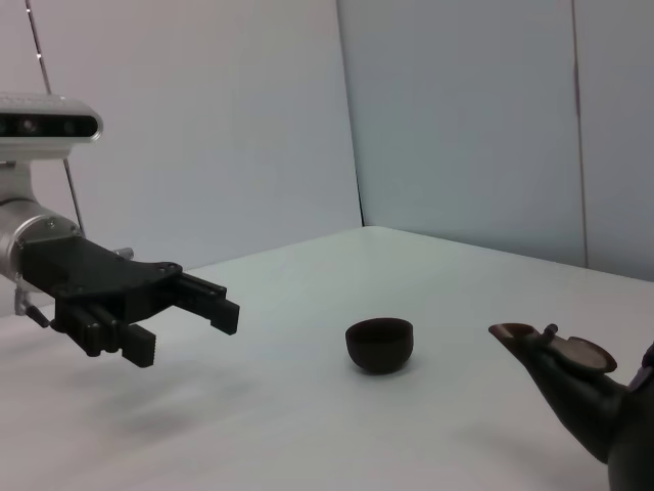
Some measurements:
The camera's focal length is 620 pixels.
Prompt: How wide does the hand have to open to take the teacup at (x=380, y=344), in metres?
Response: 0.048 metres

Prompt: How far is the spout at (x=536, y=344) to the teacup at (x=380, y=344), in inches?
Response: 8.0 inches

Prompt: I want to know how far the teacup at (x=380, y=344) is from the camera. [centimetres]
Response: 44.7 centimetres

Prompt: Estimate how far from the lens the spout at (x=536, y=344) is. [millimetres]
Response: 252 millimetres

